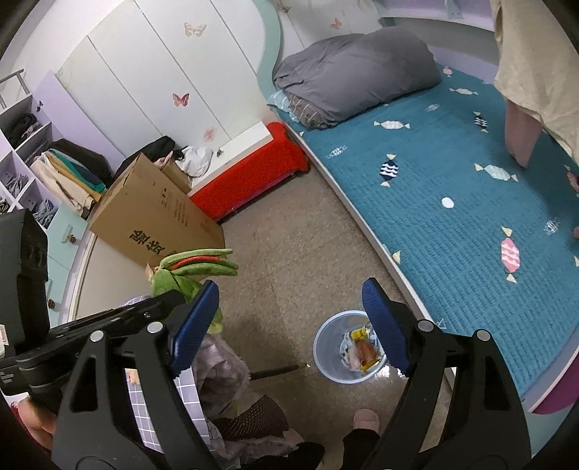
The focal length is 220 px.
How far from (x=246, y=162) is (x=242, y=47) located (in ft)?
2.66

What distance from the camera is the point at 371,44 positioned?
0.81 m

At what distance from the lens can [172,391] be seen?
4.2 centimetres

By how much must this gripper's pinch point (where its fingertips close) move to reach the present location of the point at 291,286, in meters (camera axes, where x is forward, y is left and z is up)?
(0.990, -0.003, -0.290)

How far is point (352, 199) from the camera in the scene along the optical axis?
738 mm

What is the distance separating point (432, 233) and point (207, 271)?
1.877 ft

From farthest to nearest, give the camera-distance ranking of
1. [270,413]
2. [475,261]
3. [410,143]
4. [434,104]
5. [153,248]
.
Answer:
1. [153,248]
2. [434,104]
3. [410,143]
4. [270,413]
5. [475,261]

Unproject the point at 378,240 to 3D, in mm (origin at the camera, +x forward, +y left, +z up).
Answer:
(621, -257, -53)

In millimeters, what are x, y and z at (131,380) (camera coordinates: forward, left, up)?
(302, 351, -349)

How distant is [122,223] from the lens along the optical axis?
927 millimetres

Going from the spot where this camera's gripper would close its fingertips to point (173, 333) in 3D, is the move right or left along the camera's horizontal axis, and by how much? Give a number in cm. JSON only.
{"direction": "left", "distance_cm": 4.4}

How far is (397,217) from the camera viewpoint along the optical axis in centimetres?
60.2

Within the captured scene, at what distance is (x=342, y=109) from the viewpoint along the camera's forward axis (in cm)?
91.8

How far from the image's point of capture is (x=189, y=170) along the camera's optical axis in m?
1.38

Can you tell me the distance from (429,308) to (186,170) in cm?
151.1

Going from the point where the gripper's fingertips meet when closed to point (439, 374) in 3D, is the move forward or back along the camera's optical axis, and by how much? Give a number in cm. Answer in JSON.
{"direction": "back", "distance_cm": 8.3}

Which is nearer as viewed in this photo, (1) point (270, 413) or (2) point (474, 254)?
(2) point (474, 254)

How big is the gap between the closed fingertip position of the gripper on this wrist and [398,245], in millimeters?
517

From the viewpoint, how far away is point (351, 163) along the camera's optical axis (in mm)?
817

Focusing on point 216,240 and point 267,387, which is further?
point 216,240

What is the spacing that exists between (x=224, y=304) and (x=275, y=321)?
0.37m

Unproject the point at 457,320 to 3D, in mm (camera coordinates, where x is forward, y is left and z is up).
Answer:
(369, -384, -224)

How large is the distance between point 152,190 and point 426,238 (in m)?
1.21

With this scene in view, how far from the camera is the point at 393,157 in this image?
737 mm

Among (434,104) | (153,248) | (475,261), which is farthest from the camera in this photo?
(153,248)

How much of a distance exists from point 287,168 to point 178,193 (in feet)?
2.38

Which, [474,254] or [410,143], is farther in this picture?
[410,143]
